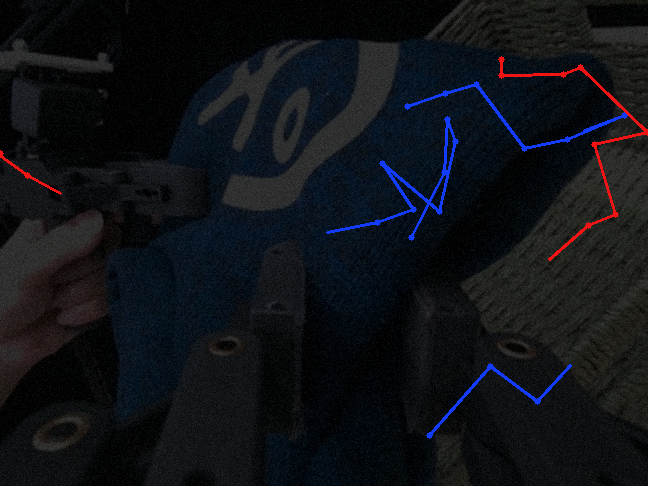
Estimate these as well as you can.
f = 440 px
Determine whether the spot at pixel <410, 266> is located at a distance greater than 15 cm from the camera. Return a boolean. False
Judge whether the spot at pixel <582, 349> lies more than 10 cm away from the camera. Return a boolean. True
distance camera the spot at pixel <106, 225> 24.6 cm
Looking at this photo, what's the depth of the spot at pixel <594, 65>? 7.8 cm
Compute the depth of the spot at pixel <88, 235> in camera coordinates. 21.6 cm
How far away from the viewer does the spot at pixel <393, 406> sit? 9.0 cm
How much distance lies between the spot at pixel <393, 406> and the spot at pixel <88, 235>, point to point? 18.8 cm
